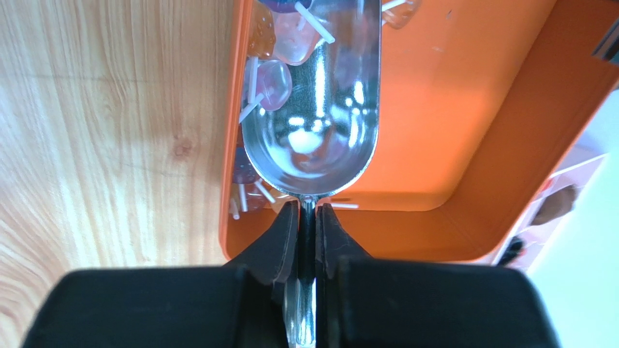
Prompt: distance from camera to the spot at pixel column 478, row 118?
[A] 0.321 m [B] 0.217 m
Response: [B]

Prompt: In this picture, how far from the camera is the spot at pixel column 416, row 85?
[A] 0.138 m [B] 0.196 m
Response: [B]

Prompt: the spot at pixel column 25, row 161 further than 0.3 m from cam
[A] No [B] Yes
Response: [A]

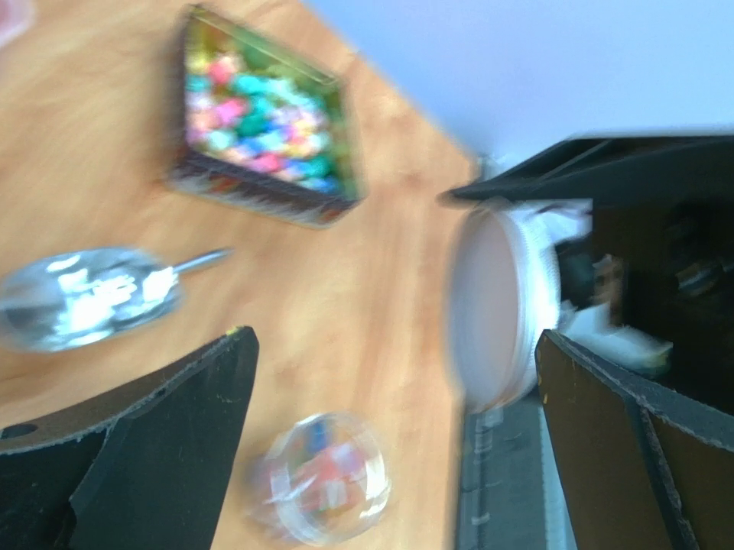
Prompt: distance from camera to the spot at pixel column 686, row 96?
[A] 0.359 m [B] 0.743 m [C] 0.174 m [D] 1.537 m
Response: [B]

Prompt: In this picture, how far from the camera is the spot at pixel column 648, row 506?
[A] 0.044 m [B] 0.140 m [C] 0.078 m [D] 0.251 m
Response: [C]

Prompt: the spot at pixel column 177, row 261 further than 0.3 m from cam
[A] Yes [B] No
Response: [A]

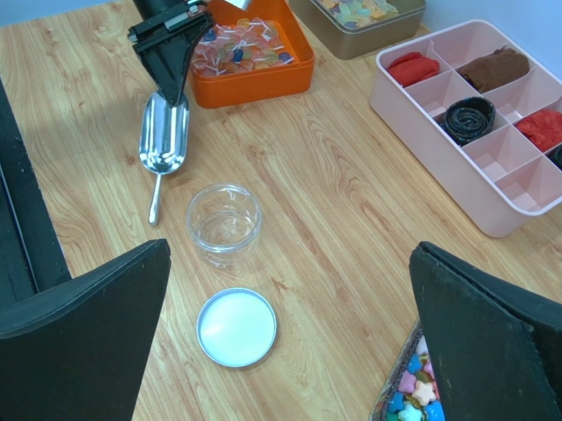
Prompt: distance from camera to the spot at pixel column 203, row 416?
[A] 0.220 m [B] 0.789 m [C] 0.416 m
Response: [C]

Prompt: In this picture, how far from the camera is the spot at pixel column 486, row 107?
[A] 1.225 m [B] 0.560 m
Response: [B]

Prompt: the spot at pixel column 352, row 49 further than 0.36 m from cam
[A] No [B] Yes
Response: [B]

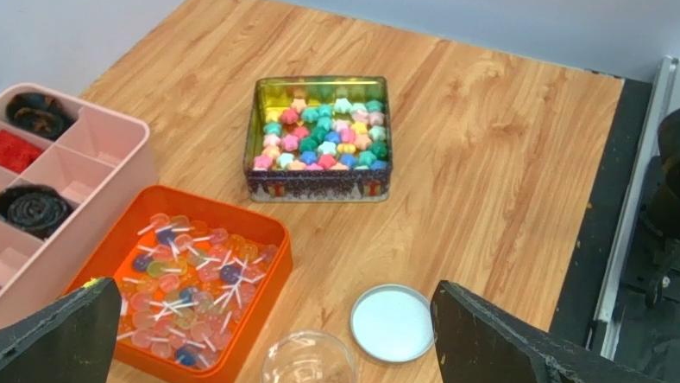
Prompt: distance from camera to the spot at pixel column 247, row 306?
[A] 0.878 m [B] 0.519 m [C] 0.307 m
Response: [B]

Prompt: In this picture, how far from the camera is the spot at pixel column 141, row 304?
[A] 0.298 m [B] 0.575 m [C] 1.110 m [D] 0.155 m
Response: [B]

Prompt: the spot at pixel column 160, row 325 further than 0.38 m from cam
[A] Yes [B] No
Response: [A]

